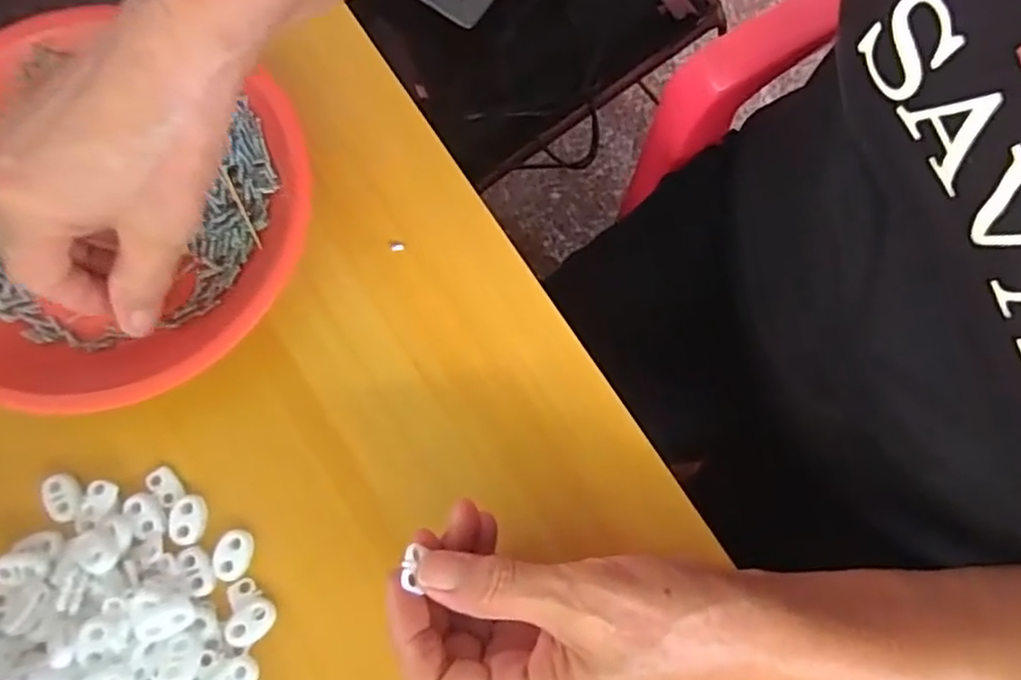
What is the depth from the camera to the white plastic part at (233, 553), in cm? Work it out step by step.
Edge pixels: (232, 529), (232, 582)
Actual size across the line of sight ≈ 2.4 cm
Size in pixels = 582 − 529 = 53 px
Focal length ≈ 680 px
Distance = focal length × actual size / size in pixels = 680 × 2.4 / 53 = 30.8 cm
